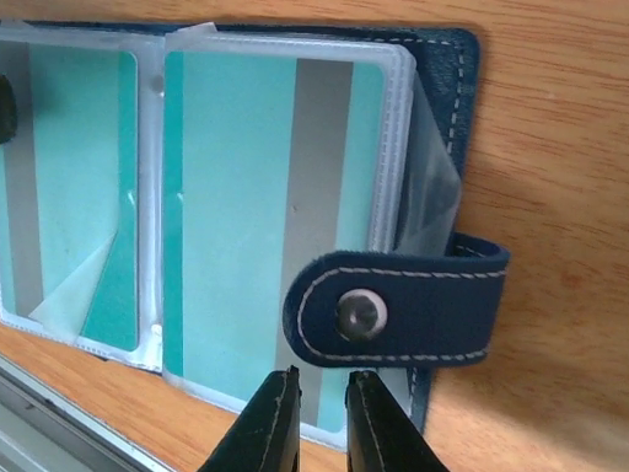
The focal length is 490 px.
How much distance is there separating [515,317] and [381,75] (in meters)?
0.058

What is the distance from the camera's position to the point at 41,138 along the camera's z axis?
0.136 m

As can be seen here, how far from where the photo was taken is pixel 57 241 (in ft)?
0.473

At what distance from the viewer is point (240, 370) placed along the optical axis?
0.126 metres

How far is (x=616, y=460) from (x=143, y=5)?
0.155 m

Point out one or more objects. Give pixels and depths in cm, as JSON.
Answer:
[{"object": "metal snap", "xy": [356, 315], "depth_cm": 8.2}, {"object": "cards", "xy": [237, 180], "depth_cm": 11.3}]

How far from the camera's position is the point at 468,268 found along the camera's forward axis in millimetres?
82

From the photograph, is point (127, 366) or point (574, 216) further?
point (127, 366)

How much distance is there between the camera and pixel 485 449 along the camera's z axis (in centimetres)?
11.2

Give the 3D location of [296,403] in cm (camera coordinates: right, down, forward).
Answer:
(-0.3, 3.0, 8.7)

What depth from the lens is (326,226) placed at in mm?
106

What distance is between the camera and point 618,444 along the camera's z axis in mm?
99

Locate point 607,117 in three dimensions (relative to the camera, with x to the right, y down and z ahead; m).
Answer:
(0.054, -0.022, 0.087)

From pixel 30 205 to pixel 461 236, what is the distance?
4.91 inches

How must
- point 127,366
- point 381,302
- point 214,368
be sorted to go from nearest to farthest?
point 381,302, point 214,368, point 127,366

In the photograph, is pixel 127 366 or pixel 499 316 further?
pixel 127 366

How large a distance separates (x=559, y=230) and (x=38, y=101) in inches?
5.37

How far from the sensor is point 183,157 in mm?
119
